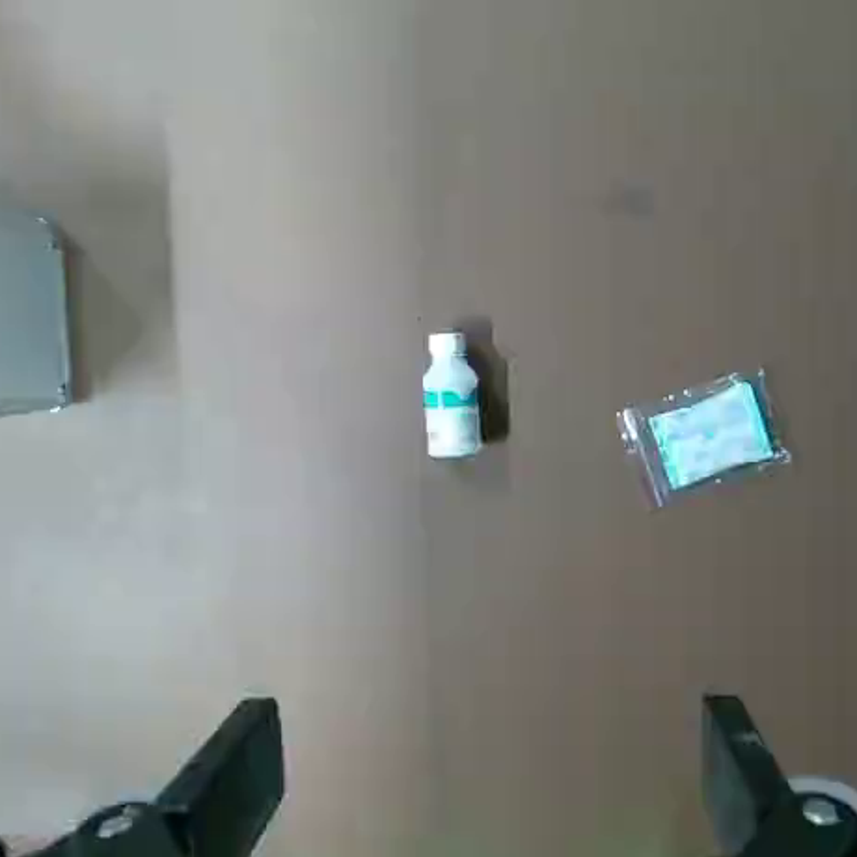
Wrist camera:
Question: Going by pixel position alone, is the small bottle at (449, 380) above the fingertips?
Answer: Yes.

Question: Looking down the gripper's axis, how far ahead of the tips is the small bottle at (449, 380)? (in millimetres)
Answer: In the gripper's forward direction, the gap from the tips to the small bottle at (449, 380) measures 430 millimetres.

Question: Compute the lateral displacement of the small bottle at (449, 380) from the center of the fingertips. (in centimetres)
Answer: Centering the tool tip on the small bottle at (449, 380) calls for a sideways translation of 6.3 centimetres to the left.

